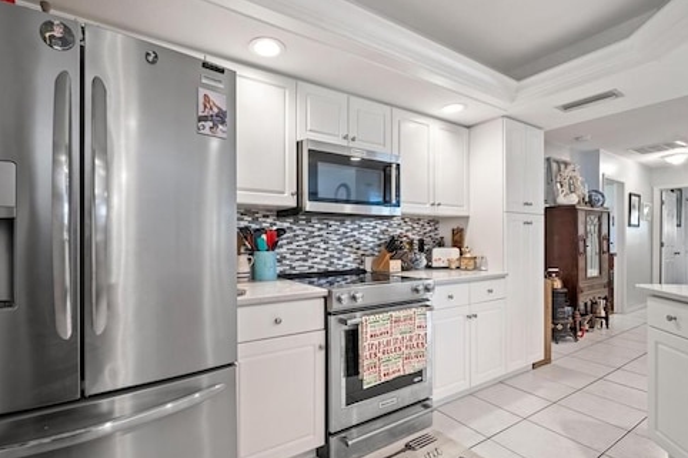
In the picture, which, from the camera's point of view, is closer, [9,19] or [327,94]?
[9,19]

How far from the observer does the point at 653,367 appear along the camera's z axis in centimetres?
192

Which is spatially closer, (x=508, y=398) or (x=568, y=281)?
(x=508, y=398)

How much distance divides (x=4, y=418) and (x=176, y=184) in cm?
75

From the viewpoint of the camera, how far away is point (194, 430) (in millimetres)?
1128

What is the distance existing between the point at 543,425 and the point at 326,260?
1.75m

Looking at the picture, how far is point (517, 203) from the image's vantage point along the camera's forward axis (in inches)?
123

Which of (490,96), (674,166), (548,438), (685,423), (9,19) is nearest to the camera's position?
(9,19)

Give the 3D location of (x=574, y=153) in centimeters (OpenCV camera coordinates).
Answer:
(318, -106, 512)

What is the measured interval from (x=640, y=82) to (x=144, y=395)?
3.17m

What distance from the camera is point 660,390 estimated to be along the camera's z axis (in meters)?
1.86

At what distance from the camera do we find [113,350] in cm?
97

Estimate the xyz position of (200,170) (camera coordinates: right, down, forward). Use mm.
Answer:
(-495, -200, 1153)

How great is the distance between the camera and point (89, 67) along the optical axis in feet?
3.09

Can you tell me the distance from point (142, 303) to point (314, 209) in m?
1.30

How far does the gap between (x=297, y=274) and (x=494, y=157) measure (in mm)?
1948

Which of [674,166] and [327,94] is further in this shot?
[674,166]

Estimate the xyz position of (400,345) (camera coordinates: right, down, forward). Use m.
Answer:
(0.32, 0.69, 2.08)

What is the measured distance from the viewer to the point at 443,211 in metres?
3.05

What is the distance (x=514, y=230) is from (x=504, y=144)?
726mm

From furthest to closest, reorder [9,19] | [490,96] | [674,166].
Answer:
[674,166] → [490,96] → [9,19]

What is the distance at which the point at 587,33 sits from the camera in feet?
7.98

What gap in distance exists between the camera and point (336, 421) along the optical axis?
183 centimetres
